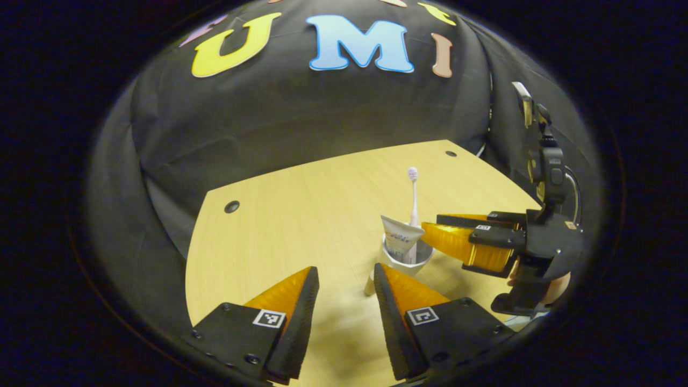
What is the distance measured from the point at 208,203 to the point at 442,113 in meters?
1.120

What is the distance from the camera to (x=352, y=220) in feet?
1.174

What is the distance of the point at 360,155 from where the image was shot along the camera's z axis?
640mm

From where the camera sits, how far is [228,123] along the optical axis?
1.323 feet

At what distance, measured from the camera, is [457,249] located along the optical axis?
14.0cm

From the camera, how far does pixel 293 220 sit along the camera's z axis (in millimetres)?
373

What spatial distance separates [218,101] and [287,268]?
0.566 meters

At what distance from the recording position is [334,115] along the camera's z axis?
1.730 feet

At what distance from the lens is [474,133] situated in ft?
2.708

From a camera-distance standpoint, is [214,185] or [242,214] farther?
[214,185]

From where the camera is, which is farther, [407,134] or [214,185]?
[407,134]

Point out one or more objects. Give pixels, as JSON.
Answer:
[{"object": "cup", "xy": [406, 258]}]

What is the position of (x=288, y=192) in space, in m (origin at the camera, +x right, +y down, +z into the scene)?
(-0.158, -0.008, 0.466)

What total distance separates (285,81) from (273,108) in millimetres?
106

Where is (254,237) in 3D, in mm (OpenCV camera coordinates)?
(-201, 109, 335)

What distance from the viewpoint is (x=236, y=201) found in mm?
453

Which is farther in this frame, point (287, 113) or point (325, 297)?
point (287, 113)

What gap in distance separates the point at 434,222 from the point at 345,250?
20.0 centimetres
